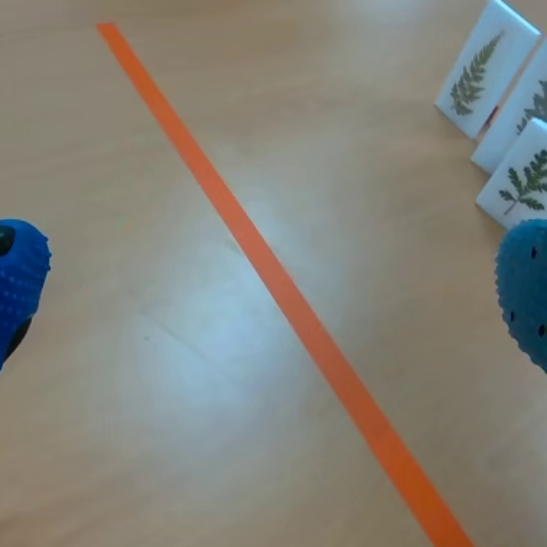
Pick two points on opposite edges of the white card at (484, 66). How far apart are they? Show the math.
Physical span ≈ 11.2 cm
Endpoints: (452, 120), (517, 13)
Span in pixels = √((517 - 452)² + (120 - 13)²) = 125 px
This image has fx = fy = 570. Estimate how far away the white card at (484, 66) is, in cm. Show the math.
Distance = focal length · physical span / span in pixels = 570 · 11.2 / 125 = 51.1 cm
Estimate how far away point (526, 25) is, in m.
0.46
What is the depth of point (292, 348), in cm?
36.9
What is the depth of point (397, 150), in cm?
50.9
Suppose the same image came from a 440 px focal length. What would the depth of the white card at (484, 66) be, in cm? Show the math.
Distance = focal length · physical span / span in pixels = 440 · 11.2 / 125 = 39.4 cm
